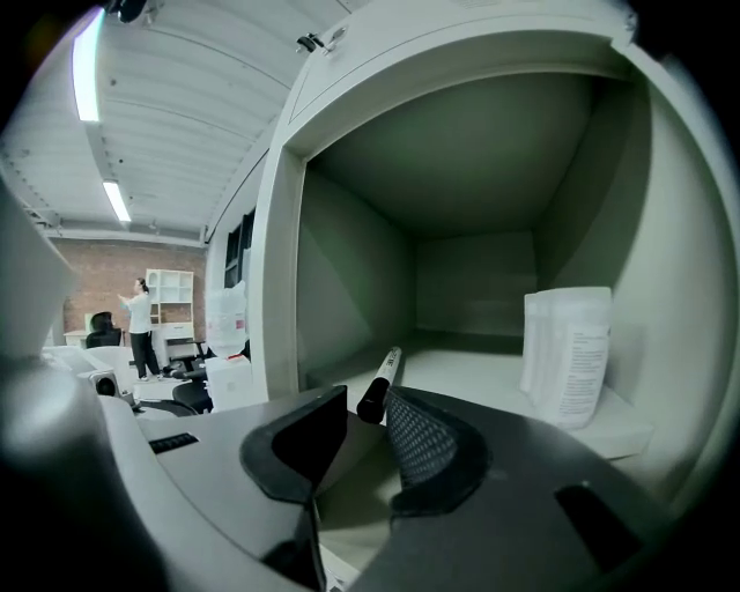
distance camera to point (312, 288) ... 16.0 centimetres
distance camera to point (387, 185) ... 18.8 centimetres
distance camera to point (263, 364) ... 11.1 centimetres
distance camera to point (333, 184) ... 17.6 centimetres
distance camera to point (518, 228) ... 26.5 centimetres
distance camera to point (378, 288) ... 25.8 centimetres
